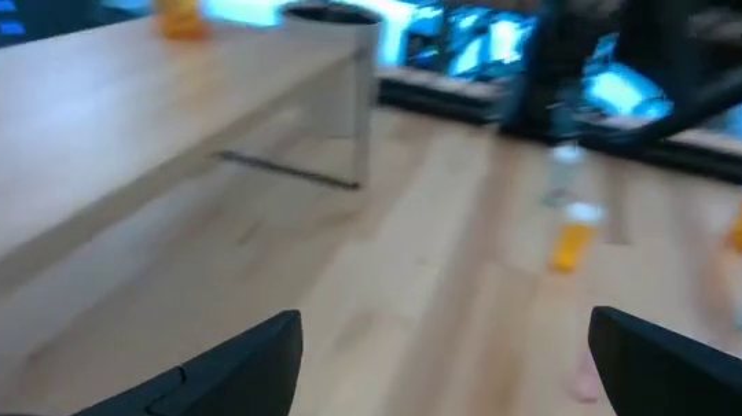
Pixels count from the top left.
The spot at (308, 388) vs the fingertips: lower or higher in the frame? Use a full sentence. The spot at (308, 388) is lower in the frame.
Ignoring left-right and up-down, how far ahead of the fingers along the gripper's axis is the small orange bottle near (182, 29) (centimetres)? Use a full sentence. Moving straight along its axis, the tool tip reaches the level of the small orange bottle near (182, 29) after 29.2 centimetres.
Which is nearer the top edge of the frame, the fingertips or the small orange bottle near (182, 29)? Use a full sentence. The small orange bottle near (182, 29) is nearer the top of the frame than the fingertips.
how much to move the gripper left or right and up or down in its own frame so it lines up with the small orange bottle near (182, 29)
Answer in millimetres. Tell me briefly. You'd move 188 millimetres to the left and 102 millimetres up.
